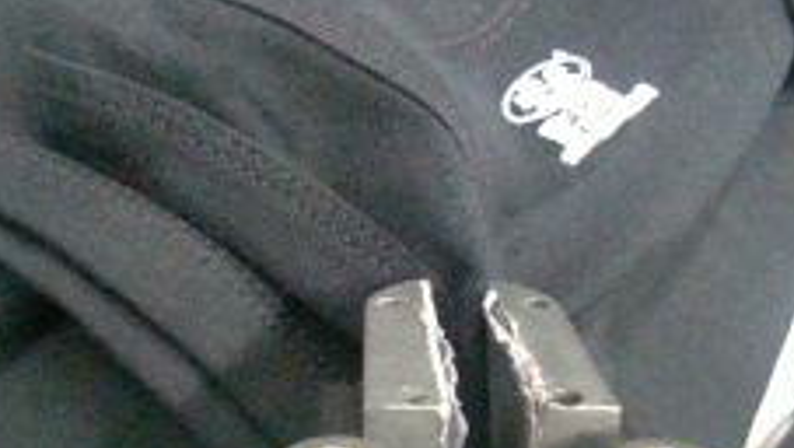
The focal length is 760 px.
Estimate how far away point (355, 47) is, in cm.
10.8
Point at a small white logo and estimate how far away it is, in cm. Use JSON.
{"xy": [554, 96], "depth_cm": 17.0}
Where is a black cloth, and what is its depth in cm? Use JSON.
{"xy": [50, 183], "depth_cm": 9.9}
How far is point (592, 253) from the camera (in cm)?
15.3
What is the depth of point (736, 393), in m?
0.174
